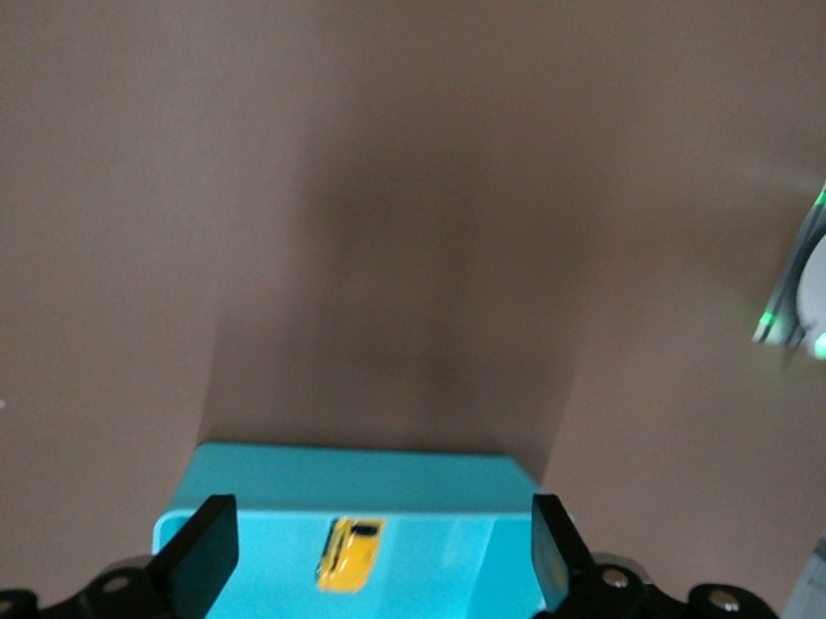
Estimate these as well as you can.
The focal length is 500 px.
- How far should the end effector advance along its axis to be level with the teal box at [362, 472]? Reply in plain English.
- The forward distance from the fingertips along the approach axis to the teal box at [362, 472] is 9.7 inches.
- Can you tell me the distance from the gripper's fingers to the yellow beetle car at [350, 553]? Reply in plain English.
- Distance from the claw tips to the yellow beetle car at [350, 553] is estimated at 13.4 inches.
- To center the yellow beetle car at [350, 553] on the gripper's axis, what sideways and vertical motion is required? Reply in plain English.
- The sideways and vertical offset from the gripper's axis to the yellow beetle car at [350, 553] is 2.0 inches to the left and 7.2 inches down.
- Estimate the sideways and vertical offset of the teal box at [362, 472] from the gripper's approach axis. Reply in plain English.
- In the tool frame, pointing the fingers straight at the teal box at [362, 472] calls for a shift of 1.4 inches to the left and 3.6 inches down.
